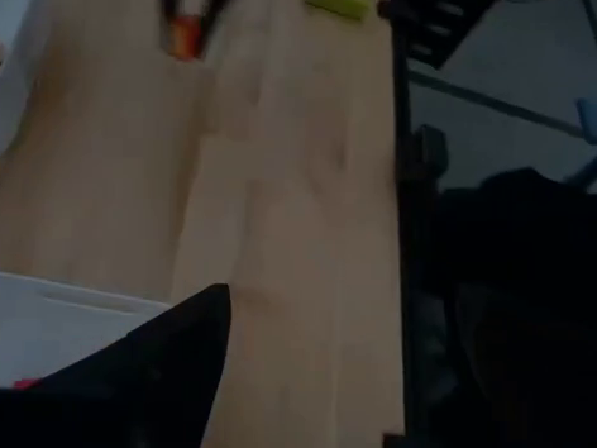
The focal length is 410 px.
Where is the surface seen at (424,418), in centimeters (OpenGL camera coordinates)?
(10.7, -16.5, -34.2)

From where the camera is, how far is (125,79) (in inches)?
15.12

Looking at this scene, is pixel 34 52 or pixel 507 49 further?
pixel 507 49

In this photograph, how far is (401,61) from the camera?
51.6 cm

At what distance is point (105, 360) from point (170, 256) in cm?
27.6

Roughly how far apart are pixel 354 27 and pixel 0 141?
1.324 feet

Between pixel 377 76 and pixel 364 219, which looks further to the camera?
pixel 377 76

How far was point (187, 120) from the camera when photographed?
0.39 m

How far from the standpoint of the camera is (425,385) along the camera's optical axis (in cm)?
35.4

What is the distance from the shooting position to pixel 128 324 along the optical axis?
0.30m

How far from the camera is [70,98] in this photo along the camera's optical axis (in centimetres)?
36.0

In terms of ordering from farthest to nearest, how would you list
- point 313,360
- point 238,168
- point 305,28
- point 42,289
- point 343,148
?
point 305,28, point 343,148, point 238,168, point 313,360, point 42,289

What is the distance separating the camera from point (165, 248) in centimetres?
33.3

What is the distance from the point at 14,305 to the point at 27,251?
0.135ft

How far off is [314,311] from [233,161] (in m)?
0.16

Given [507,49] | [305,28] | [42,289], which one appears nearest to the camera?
[42,289]

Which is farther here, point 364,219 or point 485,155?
point 485,155

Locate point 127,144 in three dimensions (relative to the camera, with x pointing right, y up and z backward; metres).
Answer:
(-0.149, 0.069, -0.359)

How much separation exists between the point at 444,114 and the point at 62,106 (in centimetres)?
172.2

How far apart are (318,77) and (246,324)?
0.935ft

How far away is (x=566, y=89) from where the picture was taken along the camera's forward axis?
2205 millimetres

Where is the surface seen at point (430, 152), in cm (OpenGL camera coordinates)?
(12.8, 6.9, -39.3)

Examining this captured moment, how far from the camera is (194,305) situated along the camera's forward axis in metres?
0.09
